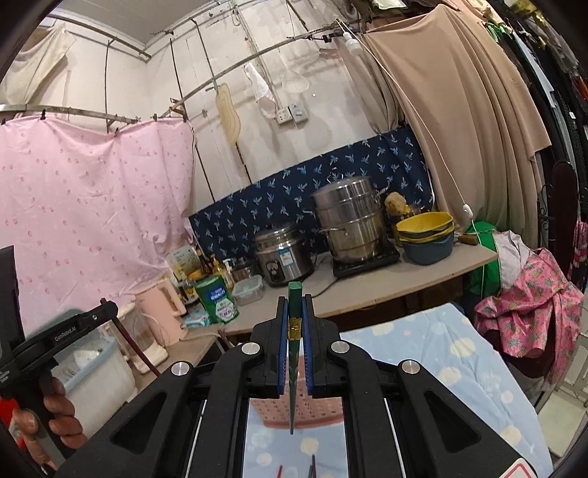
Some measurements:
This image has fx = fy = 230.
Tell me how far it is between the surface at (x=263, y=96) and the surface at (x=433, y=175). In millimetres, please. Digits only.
931
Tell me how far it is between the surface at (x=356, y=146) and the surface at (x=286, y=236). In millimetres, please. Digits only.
609
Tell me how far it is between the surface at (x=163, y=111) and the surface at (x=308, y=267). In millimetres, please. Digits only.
1381
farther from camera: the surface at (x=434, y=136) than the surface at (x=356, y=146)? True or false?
False.
